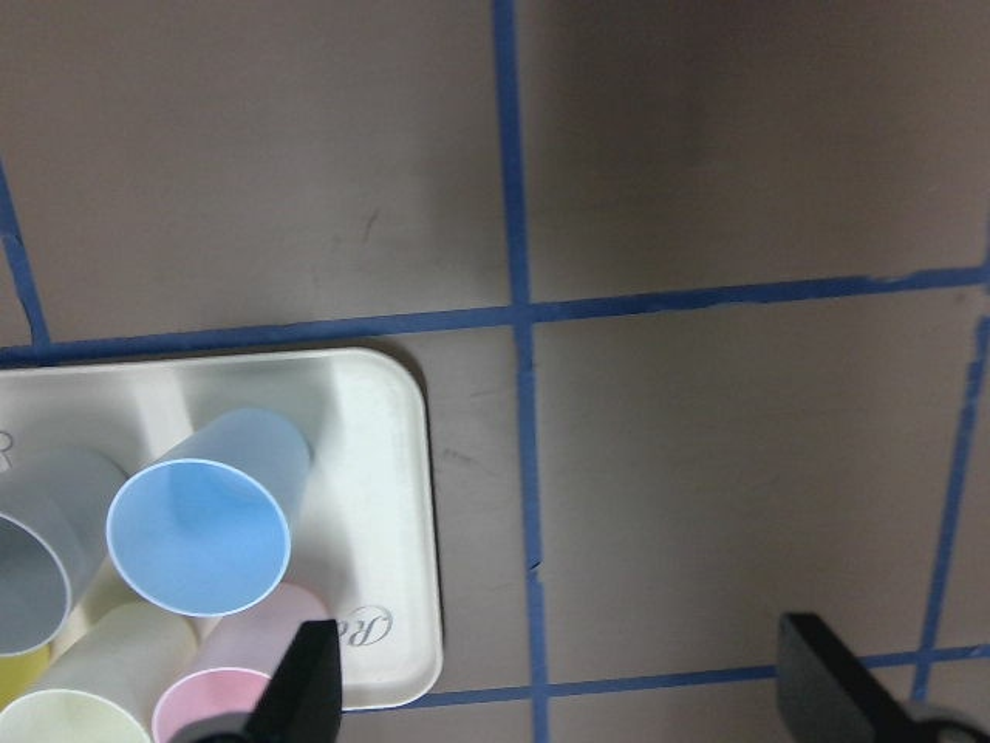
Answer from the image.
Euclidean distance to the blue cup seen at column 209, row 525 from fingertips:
256mm
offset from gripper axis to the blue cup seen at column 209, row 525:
left 158mm, down 40mm
